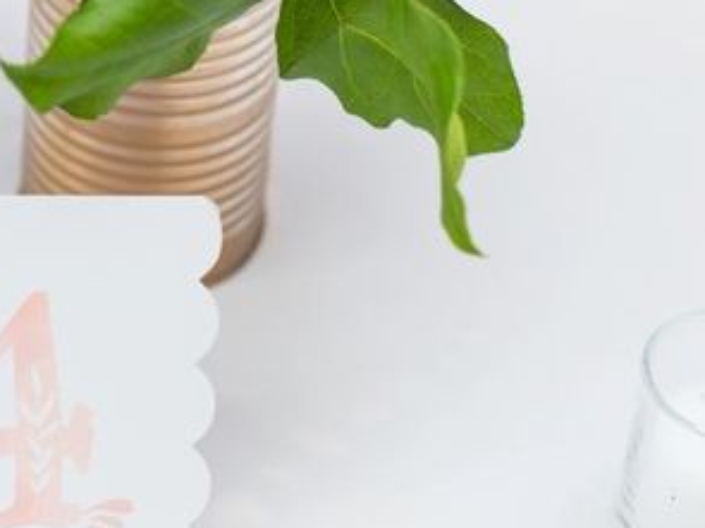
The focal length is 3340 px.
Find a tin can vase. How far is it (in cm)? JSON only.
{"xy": [163, 120], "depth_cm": 101.5}
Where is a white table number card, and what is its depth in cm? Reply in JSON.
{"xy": [10, 402], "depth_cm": 96.4}
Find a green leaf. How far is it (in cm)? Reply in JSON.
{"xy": [378, 58], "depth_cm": 96.6}
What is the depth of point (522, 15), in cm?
123.1
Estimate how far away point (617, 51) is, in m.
1.213
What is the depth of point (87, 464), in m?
0.969
